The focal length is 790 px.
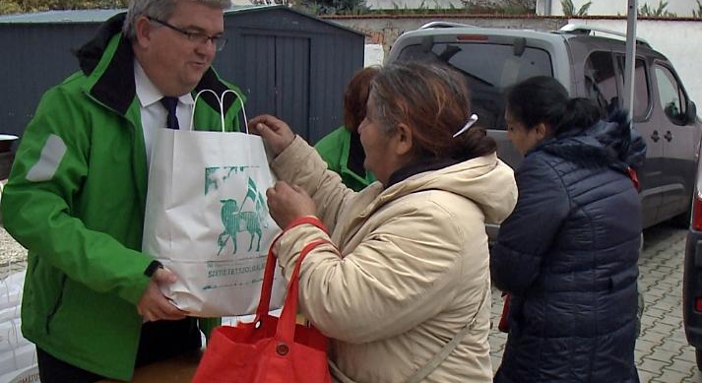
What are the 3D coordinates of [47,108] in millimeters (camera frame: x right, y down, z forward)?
(-738, -201, 1909)

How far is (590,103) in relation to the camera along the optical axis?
116 inches

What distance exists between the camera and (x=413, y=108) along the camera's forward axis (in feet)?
5.55

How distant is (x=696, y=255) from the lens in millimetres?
3774

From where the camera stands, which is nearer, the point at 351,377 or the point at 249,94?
the point at 351,377

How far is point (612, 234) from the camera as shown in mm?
2694

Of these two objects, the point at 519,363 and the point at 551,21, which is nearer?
the point at 519,363

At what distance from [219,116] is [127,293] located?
1.85 ft

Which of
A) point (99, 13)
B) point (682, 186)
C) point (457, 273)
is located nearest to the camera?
point (457, 273)

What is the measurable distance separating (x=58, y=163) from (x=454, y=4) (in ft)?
72.8

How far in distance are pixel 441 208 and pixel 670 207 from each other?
6694 mm

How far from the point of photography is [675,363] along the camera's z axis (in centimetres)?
507

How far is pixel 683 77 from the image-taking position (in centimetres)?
1387

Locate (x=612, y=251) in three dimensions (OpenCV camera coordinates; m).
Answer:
(0.89, 0.20, 2.70)

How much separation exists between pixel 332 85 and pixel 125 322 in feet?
24.1

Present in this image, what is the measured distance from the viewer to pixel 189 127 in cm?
212

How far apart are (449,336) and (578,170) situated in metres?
1.23

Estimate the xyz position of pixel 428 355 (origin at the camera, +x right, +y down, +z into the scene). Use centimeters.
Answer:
(16, 35, 167)

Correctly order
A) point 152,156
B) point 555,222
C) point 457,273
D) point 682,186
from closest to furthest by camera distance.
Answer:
point 457,273 → point 152,156 → point 555,222 → point 682,186

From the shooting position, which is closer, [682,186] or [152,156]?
[152,156]

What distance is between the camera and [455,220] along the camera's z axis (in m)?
1.58

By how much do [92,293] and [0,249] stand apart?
5.68m

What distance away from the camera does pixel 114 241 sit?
1.86 m
